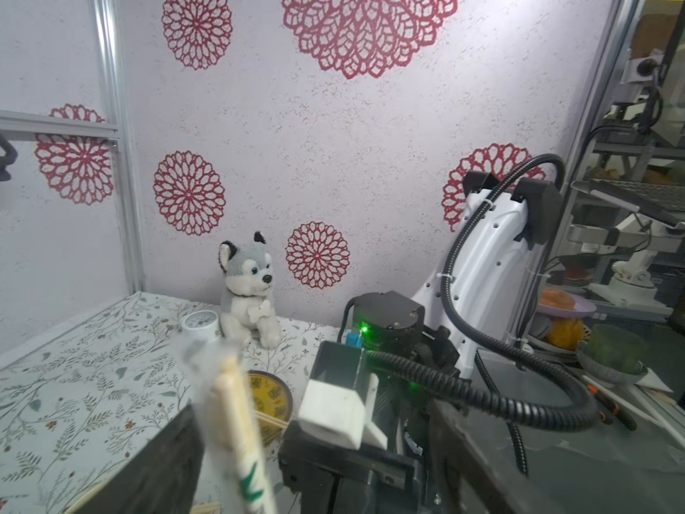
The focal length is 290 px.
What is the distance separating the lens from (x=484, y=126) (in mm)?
617

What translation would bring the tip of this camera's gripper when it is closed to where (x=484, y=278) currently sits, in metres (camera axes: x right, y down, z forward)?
(0.164, -0.028, 0.237)

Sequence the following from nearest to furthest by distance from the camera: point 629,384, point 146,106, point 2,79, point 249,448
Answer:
point 249,448 → point 2,79 → point 629,384 → point 146,106

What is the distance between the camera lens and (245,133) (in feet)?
2.27

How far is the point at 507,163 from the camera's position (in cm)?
63.2

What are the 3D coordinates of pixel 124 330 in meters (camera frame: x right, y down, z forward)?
(-0.504, 0.159, 0.634)

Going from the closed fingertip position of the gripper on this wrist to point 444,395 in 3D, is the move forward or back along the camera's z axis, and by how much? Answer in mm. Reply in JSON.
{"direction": "forward", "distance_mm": 63}

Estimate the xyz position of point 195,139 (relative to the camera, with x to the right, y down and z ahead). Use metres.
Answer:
(-0.379, -0.282, 0.713)

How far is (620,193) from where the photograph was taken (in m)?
0.53

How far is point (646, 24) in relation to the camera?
0.52 m

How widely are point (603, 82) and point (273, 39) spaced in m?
0.65

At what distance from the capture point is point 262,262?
603 mm

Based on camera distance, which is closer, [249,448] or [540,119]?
[249,448]

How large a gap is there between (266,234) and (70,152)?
46.5cm

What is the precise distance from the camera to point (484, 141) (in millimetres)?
626

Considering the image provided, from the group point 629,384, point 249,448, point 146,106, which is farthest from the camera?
point 146,106

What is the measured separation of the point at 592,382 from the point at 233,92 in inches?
39.59

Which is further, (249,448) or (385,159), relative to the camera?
(385,159)

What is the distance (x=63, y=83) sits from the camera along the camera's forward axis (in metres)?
0.57

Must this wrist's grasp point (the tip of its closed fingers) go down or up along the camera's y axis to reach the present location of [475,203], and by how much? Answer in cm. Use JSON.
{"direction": "up", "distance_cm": 11.1}

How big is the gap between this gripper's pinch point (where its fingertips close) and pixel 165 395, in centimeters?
53.3

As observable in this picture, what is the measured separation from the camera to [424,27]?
58.2cm

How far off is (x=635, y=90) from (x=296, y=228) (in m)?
0.69

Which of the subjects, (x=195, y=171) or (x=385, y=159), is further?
(x=195, y=171)

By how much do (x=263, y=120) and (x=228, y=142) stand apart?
0.354ft

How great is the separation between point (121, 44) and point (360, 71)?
0.59m

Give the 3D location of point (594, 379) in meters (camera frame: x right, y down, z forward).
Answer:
(0.551, 0.251, 0.673)
